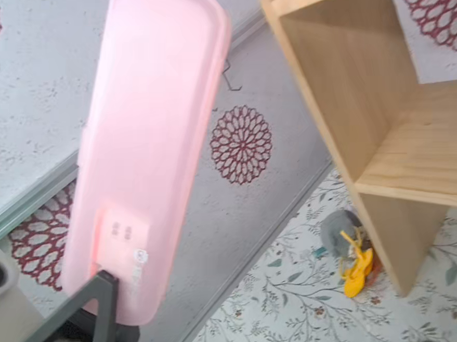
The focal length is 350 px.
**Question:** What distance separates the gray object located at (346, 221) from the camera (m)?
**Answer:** ~0.594 metres

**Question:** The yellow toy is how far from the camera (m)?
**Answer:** ~0.567 metres

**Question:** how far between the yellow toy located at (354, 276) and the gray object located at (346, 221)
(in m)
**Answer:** ~0.085 metres

